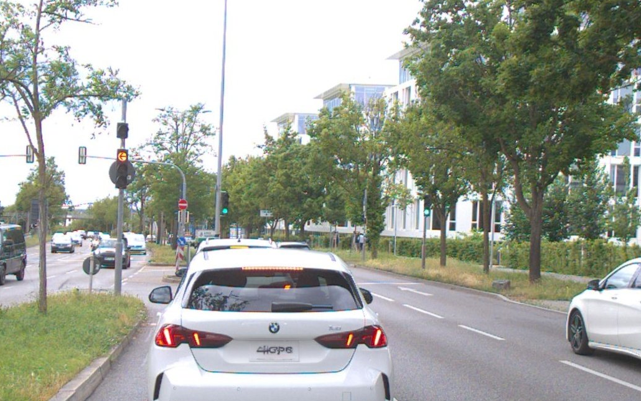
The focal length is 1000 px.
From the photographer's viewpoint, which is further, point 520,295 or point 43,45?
point 520,295

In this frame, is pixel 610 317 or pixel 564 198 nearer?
pixel 610 317

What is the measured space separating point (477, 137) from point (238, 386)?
2711 cm

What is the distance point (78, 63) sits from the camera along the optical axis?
16.0 m

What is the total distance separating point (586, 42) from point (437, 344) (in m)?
8.81

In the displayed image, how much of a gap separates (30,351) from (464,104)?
79.9 ft

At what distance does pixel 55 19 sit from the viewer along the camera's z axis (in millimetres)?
16681

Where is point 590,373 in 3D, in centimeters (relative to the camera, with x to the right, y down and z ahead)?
(327, 200, 1231)

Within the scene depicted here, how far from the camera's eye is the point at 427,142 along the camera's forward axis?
1537 inches

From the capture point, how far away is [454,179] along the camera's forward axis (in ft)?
126

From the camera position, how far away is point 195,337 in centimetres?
677

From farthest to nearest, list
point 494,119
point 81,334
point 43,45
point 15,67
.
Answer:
point 494,119
point 43,45
point 15,67
point 81,334

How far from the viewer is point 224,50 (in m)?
39.2

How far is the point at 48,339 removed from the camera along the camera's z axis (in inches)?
504

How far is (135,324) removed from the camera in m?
17.1

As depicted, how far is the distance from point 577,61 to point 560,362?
25.3ft

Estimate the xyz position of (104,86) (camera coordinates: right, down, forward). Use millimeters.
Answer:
(-3441, -1730, 15933)

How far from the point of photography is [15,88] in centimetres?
1574

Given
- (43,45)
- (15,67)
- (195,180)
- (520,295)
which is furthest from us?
(195,180)

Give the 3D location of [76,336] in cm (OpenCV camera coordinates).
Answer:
(-314, 166, 1271)

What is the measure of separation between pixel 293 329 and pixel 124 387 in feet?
14.4

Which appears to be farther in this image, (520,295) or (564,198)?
(564,198)

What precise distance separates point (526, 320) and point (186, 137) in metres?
58.0
